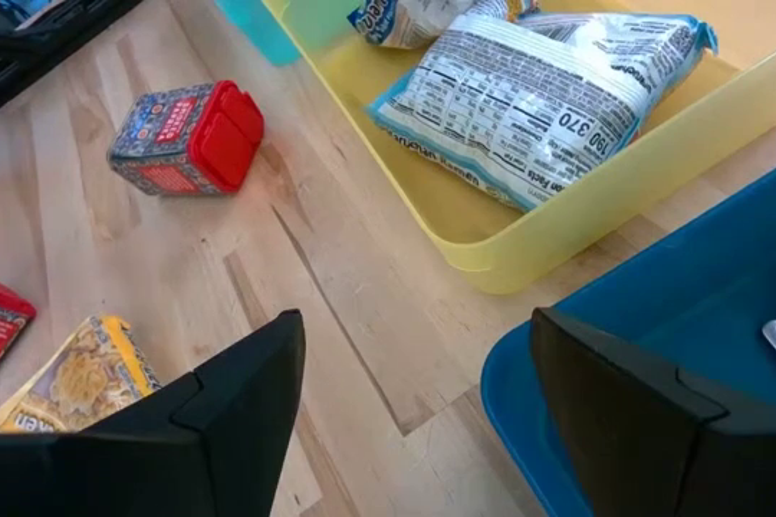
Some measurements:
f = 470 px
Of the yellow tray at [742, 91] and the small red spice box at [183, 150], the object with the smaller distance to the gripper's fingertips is the yellow tray.
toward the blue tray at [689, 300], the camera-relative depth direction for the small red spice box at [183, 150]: closer
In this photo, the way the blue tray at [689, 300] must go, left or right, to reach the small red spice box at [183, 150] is left.
